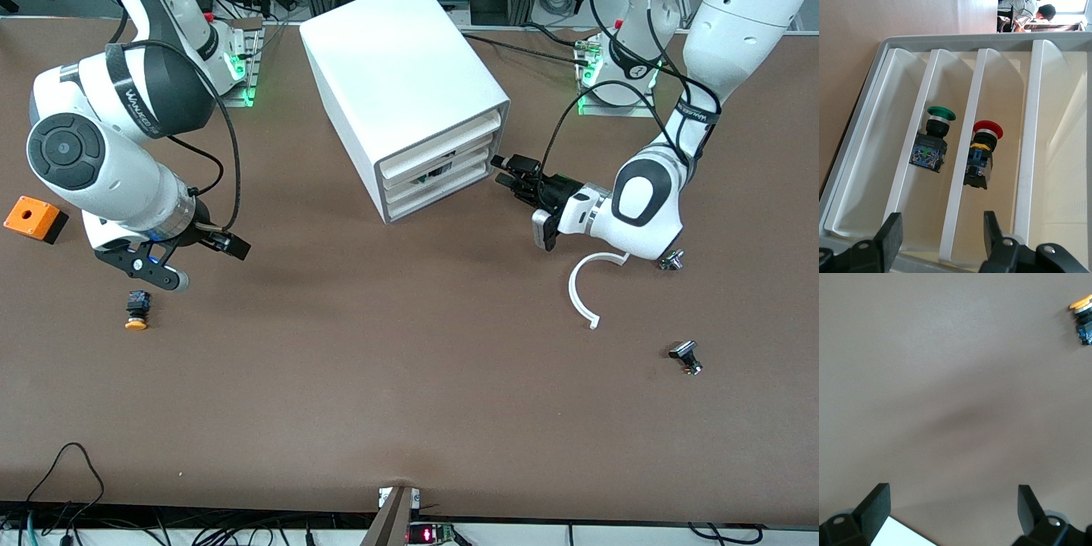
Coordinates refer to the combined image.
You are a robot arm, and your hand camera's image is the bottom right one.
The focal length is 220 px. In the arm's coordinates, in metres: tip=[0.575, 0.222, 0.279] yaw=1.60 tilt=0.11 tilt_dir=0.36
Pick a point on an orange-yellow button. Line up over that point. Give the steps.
Orange-yellow button: pixel (1087, 318)
Where the gripper would land: (958, 409)
Error right in the picture ≈ 0.233 m
Error up in the picture ≈ 0.164 m
Picture right, in the arm's axes = (cos(yaw), sin(yaw)) = (cos(1.60), sin(1.60)) = (-0.029, 1.000)
Picture up, in the arm's axes = (-sin(yaw), cos(yaw)) = (-1.000, -0.029)
Move = error right × picture right + error up × picture up = 0.233 × (-0.029, 1.000) + 0.164 × (-1.000, -0.029) = (-0.171, 0.228) m
New position = tip + move = (0.575, 0.222) + (-0.171, 0.228) = (0.404, 0.450) m
Distance to move = √((-0.171)² + 0.228²) = 0.285 m
Lined up before the move (within 0.02 m)? 0.285 ≥ 0.02, so no
